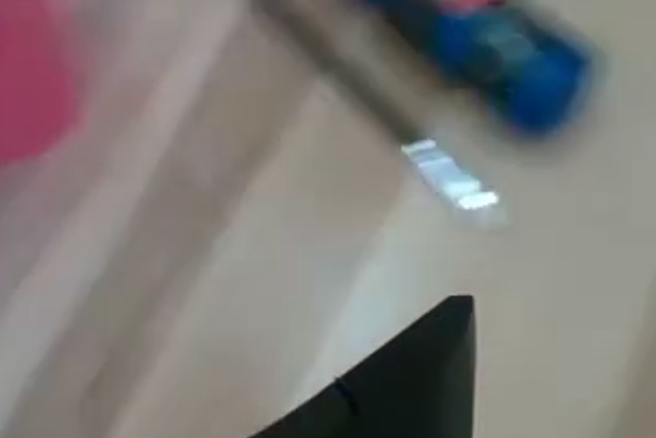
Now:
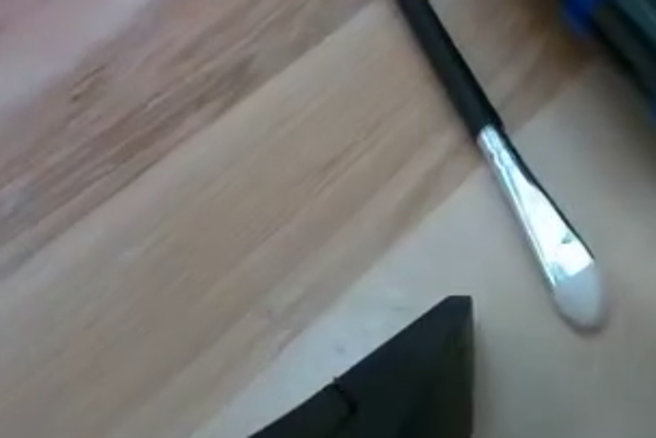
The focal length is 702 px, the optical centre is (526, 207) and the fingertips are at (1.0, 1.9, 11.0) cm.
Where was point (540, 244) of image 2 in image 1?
[463, 200]
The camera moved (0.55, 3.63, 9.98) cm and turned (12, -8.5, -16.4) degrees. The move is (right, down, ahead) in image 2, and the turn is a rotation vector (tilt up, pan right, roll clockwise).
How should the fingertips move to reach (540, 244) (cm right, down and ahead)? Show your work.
In image 1: (463, 200)
Lens distortion: small
Corrected for the turn = (463, 200) rotated by (-12, 8.5, 16.4) degrees = (549, 344)
Parallax in y = 344 - 244 = 100 px
Pixels from centre = 344 - 207 = 137 px
Depth = (focal length * move down - pixels from centre * move ahead) / parallax = (702 * 3.63 - 137 * 9.98) / 100 = (2548.26 - 1367.26) / 100 = 1181 / 100 = 11.8 cm
Right of the camera = (x - centre x) * depth / focal length = (540 - 526) * 11.8 / 702 = 0.2 cm
Down from the camera = (y - centre y) * depth / focal length = (244 - 207) * 11.8 / 702 = 0.6 cm
From the fingertips = (right, down, depth) - fingertips = (0.2, 0.6, 11.8) - (1.0, 1.9, 11.0) = (-0.8, -1.3, 0.8) cm
Is that point where the fingertips would close? maybe
